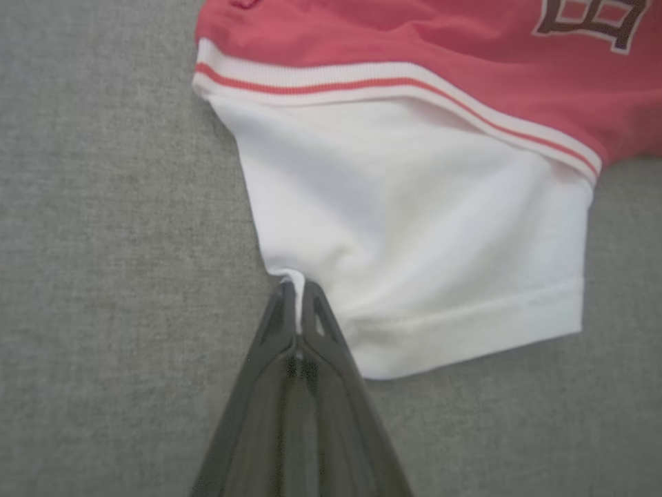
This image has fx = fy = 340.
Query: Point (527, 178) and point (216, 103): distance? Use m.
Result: 0.105 m.
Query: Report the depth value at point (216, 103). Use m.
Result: 0.102 m.
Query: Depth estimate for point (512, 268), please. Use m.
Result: 0.114 m.
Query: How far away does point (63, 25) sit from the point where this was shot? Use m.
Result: 0.104 m.
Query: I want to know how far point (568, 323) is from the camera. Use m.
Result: 0.113 m.
